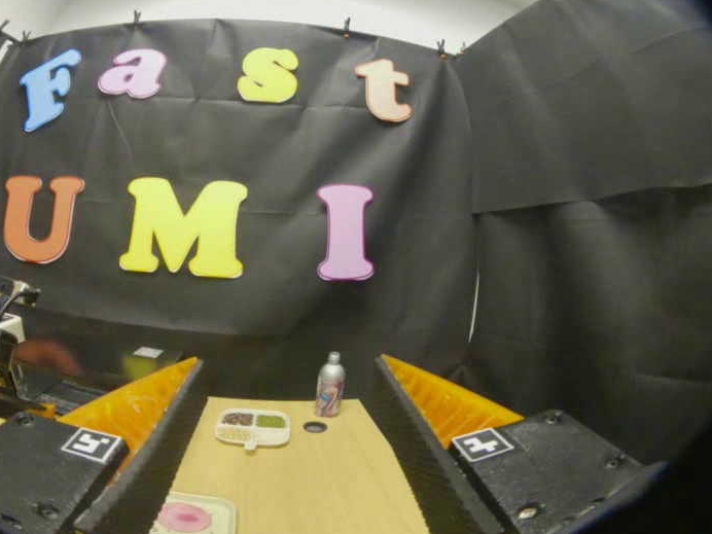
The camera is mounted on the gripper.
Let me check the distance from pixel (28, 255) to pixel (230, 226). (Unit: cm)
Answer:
I get 67.9cm.
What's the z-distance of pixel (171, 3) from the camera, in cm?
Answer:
Its depth is about 70.3cm.
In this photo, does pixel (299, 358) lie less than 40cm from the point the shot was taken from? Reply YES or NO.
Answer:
NO
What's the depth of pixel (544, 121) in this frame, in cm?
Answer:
72.7cm from the camera.
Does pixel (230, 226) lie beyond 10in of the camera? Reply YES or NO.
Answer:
YES
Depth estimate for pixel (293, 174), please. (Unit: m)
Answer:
It's 0.887m away.
